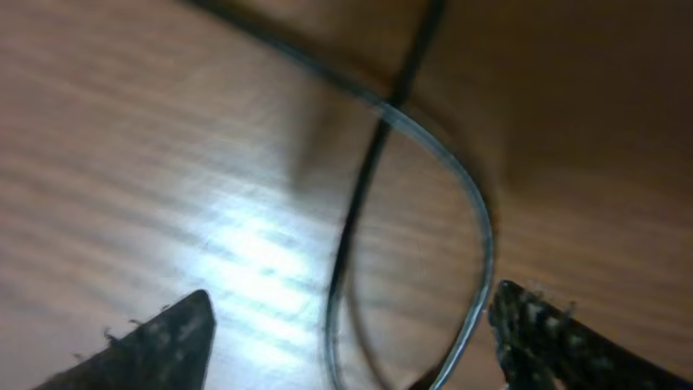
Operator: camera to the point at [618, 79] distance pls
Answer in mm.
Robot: Around 115 millimeters.
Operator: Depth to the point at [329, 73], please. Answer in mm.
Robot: I'd say 119 millimeters.
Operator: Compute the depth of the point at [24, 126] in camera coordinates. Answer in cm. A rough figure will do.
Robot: Roughly 13 centimeters from the viewpoint.
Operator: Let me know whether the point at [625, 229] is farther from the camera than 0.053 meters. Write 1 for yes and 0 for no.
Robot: 1
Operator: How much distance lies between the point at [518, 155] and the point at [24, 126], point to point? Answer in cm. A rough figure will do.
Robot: Just about 18 centimeters.
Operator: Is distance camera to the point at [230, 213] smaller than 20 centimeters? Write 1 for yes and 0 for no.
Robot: 1
